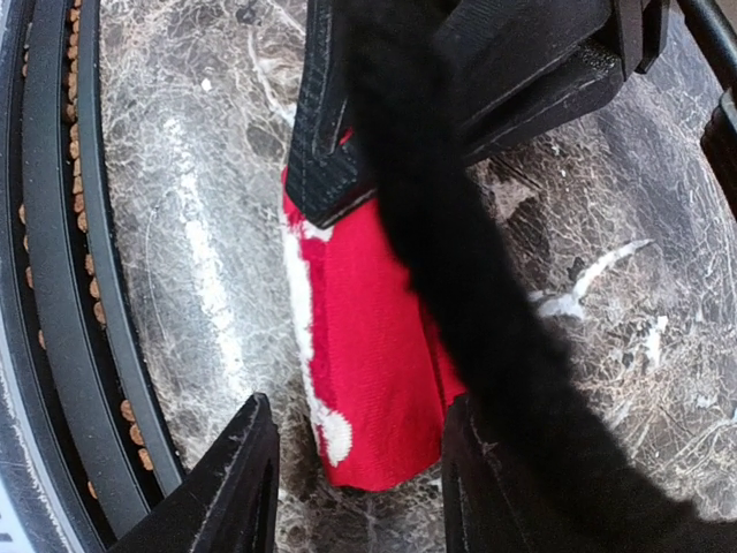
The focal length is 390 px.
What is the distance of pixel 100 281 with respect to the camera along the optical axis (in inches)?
4.32

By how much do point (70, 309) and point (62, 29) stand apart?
0.410ft

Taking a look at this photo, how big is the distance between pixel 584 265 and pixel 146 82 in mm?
165

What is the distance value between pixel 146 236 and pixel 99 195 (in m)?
0.03

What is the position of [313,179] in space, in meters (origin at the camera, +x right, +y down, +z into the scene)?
(-0.010, -0.022, 0.086)

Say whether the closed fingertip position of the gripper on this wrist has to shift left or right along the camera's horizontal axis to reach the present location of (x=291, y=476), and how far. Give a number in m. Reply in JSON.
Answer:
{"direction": "left", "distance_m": 0.021}

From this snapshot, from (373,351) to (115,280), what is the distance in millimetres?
86

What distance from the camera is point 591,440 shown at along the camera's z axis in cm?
11.2

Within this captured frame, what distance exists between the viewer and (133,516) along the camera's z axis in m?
0.10

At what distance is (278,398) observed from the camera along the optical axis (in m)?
0.11

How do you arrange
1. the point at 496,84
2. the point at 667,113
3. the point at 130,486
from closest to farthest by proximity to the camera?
the point at 496,84, the point at 130,486, the point at 667,113

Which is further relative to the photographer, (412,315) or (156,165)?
(156,165)

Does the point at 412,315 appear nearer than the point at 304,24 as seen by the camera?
Yes

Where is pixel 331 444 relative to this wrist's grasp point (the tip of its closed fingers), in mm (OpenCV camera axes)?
(-7, 7, 3)

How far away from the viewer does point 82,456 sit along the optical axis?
103 millimetres

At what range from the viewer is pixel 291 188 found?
0.299ft

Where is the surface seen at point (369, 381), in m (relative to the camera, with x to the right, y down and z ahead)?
(0.003, 0.022, 0.083)

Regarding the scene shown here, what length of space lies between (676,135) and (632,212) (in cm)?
5.3

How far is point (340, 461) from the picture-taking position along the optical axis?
83mm

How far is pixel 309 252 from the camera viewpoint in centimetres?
8.9

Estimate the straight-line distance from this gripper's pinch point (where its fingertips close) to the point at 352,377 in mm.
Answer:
9

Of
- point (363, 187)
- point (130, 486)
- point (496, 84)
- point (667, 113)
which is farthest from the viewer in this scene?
point (667, 113)

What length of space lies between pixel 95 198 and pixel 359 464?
0.12 m

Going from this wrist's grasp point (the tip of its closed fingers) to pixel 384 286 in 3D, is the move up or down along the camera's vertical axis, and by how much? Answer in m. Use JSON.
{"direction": "up", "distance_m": 0.028}

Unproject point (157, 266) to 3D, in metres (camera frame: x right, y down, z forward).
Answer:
(-0.062, -0.003, 0.111)

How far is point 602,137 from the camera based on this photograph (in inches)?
4.80

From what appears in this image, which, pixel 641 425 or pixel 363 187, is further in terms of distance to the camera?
pixel 641 425
